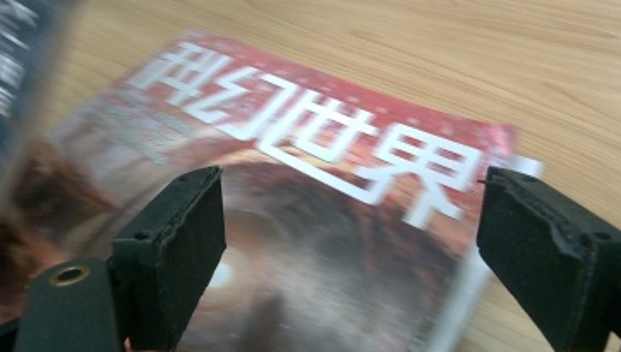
| red-covered magazine pixel | (301, 242) |
